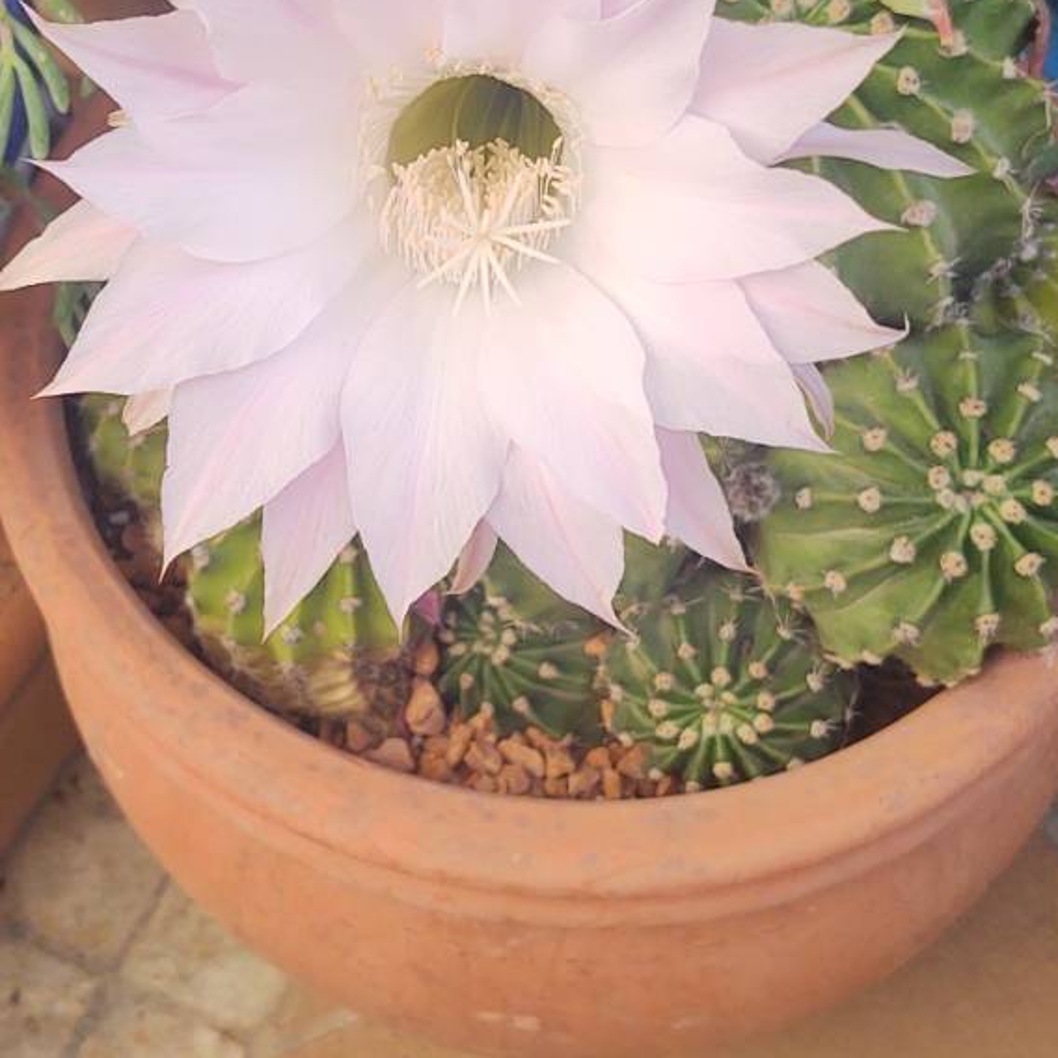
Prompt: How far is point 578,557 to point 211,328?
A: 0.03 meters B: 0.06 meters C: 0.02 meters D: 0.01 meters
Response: B

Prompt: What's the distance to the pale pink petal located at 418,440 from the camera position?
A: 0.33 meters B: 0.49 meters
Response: A

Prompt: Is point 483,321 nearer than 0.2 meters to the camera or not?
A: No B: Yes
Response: A

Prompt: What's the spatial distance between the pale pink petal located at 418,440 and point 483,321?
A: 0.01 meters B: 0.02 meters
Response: B

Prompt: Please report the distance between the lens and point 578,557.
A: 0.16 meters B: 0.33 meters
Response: B

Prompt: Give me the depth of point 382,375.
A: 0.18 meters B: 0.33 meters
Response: B

